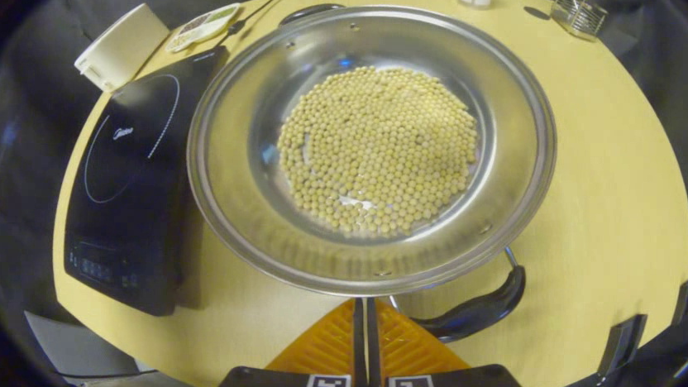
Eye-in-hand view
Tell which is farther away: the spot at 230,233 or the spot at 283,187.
The spot at 283,187
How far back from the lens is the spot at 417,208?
About 19.8 cm
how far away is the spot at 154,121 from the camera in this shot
About 22.6 cm
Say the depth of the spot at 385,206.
About 20.4 cm
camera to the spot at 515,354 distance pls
About 14.7 cm
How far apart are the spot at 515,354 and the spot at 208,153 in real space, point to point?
About 31.3 cm
